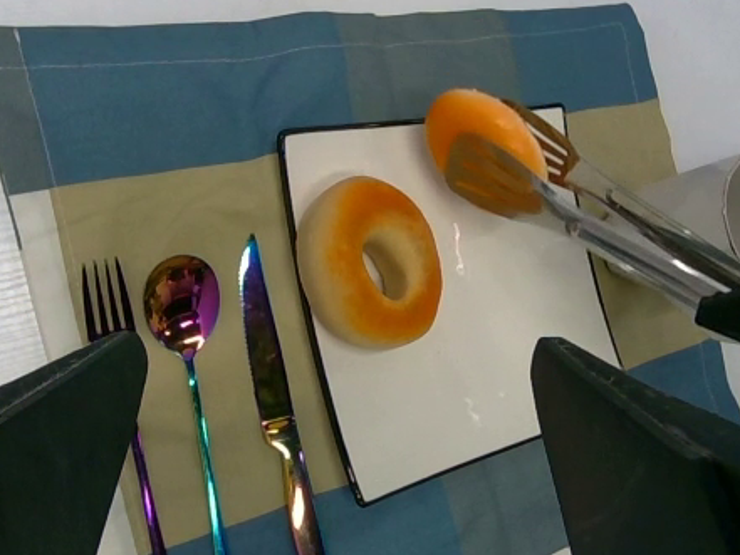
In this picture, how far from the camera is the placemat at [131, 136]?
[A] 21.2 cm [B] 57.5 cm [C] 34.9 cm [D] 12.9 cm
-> C
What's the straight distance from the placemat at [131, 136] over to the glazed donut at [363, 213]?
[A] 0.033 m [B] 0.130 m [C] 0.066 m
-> B
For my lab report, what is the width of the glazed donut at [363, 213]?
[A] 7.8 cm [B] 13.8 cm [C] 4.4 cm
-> A
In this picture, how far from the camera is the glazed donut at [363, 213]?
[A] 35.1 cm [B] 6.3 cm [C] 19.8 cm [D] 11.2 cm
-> A
